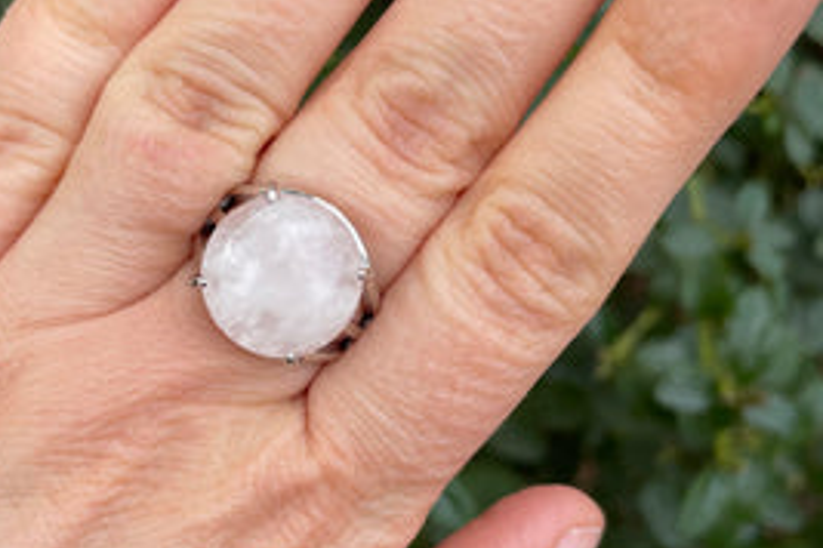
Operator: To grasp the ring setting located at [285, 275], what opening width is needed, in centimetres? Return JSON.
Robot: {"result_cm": 2.0}
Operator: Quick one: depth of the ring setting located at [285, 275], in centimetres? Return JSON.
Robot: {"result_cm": 24.6}
